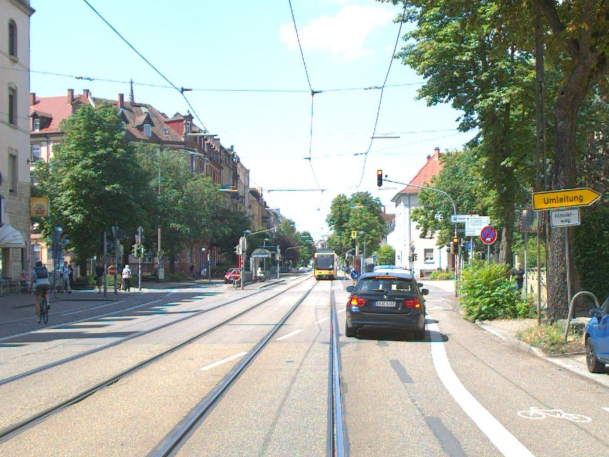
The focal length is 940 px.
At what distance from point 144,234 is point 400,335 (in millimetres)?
57999

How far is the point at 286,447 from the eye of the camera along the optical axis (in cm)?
801

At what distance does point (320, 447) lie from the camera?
7.96m

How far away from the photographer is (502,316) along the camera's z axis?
28.5 metres

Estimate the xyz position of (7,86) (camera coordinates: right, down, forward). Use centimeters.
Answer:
(-1562, -711, 5094)

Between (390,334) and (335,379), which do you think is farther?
(390,334)

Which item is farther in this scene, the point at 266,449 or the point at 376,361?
the point at 376,361

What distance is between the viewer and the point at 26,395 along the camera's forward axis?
37.7ft

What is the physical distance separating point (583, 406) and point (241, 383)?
14.6 feet

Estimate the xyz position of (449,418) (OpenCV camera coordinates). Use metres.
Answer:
(1.48, 1.85, 9.48)

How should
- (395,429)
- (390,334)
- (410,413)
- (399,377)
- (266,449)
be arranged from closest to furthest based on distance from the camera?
(266,449) < (395,429) < (410,413) < (399,377) < (390,334)

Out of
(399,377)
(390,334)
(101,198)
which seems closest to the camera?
(399,377)

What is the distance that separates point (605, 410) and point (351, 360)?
5546mm

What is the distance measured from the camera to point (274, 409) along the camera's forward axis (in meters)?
10.2

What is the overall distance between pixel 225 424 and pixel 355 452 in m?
1.91

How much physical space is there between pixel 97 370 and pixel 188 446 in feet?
20.9

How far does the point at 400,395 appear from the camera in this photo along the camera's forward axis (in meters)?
11.3

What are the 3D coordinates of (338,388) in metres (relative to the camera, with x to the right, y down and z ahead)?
(0.45, 1.99, 12.16)

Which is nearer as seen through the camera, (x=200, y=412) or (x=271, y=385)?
(x=200, y=412)

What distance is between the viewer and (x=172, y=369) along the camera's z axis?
14326mm

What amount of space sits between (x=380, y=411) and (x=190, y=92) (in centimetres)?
1377

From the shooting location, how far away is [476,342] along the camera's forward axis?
2015cm

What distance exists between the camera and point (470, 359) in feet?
52.0
